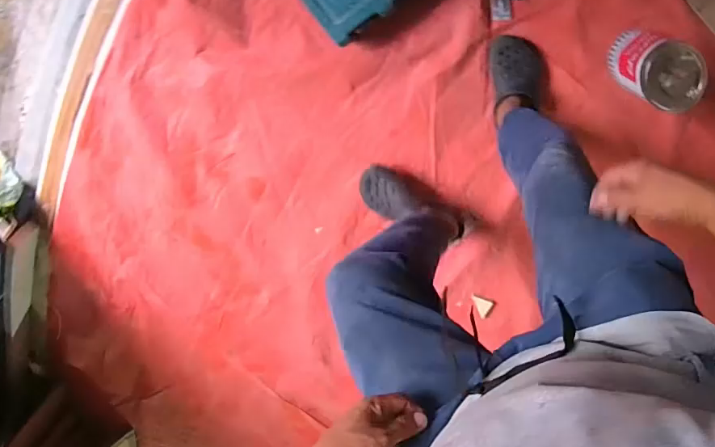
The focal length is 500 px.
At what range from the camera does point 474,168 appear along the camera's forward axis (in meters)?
1.192

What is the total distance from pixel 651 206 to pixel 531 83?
702 mm

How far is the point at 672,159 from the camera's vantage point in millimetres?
1149

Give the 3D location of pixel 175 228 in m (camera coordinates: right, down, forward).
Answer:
(-0.522, 0.009, 1.349)

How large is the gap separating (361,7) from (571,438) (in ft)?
2.977

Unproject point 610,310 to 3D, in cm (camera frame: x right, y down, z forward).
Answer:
(25.3, 8.9, 45.2)

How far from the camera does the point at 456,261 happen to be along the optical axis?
132.6 cm

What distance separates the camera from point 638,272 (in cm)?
47.2

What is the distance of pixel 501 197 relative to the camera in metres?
1.226

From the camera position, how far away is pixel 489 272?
1360 millimetres

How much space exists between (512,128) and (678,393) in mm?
725

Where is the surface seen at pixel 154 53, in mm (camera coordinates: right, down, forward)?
(-531, -413, 1126)

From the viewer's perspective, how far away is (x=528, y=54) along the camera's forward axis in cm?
103.8

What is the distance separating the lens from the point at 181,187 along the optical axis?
4.212ft

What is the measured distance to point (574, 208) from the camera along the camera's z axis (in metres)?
0.582
